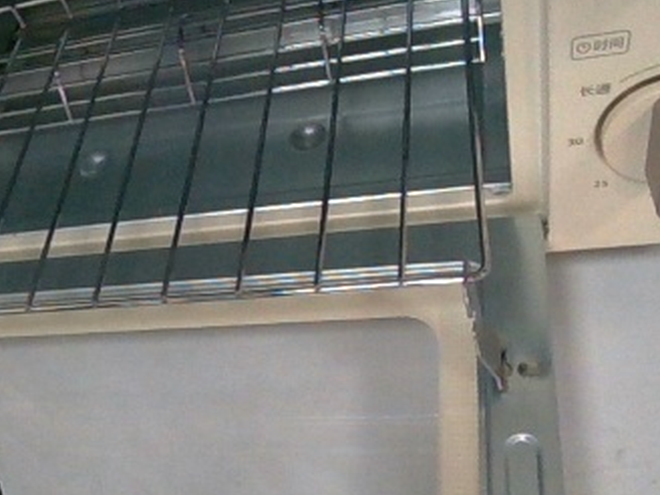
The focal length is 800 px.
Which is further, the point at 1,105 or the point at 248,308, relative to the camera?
the point at 1,105

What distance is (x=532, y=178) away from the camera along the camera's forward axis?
9.74 inches

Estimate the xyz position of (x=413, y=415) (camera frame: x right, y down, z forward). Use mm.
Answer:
(28, 57, 270)

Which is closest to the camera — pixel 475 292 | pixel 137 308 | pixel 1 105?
pixel 475 292

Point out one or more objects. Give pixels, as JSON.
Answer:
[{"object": "rack", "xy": [172, 111]}]

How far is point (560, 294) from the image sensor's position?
0.29m

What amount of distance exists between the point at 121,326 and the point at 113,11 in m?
0.20

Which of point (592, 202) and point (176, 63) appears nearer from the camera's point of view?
point (592, 202)

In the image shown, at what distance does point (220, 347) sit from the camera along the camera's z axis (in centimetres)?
30.4

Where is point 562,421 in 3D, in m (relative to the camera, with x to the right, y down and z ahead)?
(0.074, 0.056, 0.259)

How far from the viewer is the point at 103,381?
0.30 m

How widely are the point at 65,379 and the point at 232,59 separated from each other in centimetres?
15.4

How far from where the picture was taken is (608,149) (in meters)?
0.23

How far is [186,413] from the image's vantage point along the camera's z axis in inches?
11.34

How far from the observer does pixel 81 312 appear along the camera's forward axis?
0.28 meters

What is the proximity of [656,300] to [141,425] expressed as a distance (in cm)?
18.6

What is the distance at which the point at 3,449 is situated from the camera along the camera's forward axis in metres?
0.29
